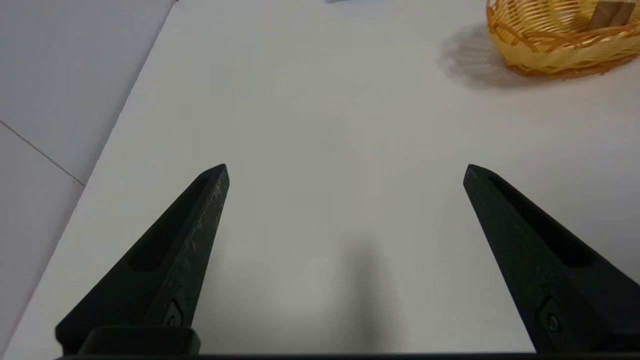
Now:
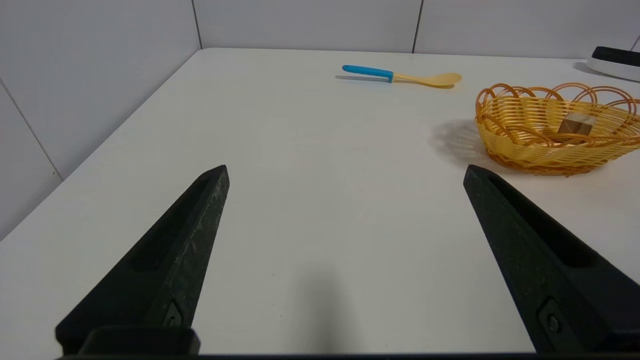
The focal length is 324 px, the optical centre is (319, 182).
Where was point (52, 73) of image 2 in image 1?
[32, 85]
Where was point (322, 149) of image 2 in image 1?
[322, 98]
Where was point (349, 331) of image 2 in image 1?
[374, 291]
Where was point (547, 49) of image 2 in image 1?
out of view
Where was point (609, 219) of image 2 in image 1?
out of view
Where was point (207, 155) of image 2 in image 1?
[209, 130]
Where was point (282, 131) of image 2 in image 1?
[278, 84]
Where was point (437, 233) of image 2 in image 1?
[453, 172]
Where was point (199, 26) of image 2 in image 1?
out of view
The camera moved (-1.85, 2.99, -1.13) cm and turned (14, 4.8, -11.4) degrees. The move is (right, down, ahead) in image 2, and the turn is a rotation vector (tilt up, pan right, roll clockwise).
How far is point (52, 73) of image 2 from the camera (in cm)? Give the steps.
Same point in image 1: (32, 85)
Lens distortion: small
Corrected for the turn = (32, 85) rotated by (-14, -4.8, 11.4) degrees = (19, 105)
Shift in x = 19 - 52 = -33 px
Pixels from centre = 19 - 319 = -300 px
Depth = (focal length * move right - pixels from centre * move ahead) / shift = (324 * (-1.85) - (-300) * (-1.13)) / (-33) = (-599.4 - 339) / (-33) = -938.4 / (-33) = 28.4 cm
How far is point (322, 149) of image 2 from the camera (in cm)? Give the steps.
Same point in image 1: (322, 98)
Lens distortion: small
Corrected for the turn = (322, 98) rotated by (-14, -4.8, 11.4) degrees = (304, 178)
Shift in y = 178 - 149 = 29 px
Pixels from centre = 178 - 182 = -4 px
Depth = (focal length * move down - pixels from centre * move ahead) / shift = (324 * 2.99 - (-4) * (-1.13)) / 29 = (968.76 - 4.52) / 29 = 964.24 / 29 = 33.2 cm
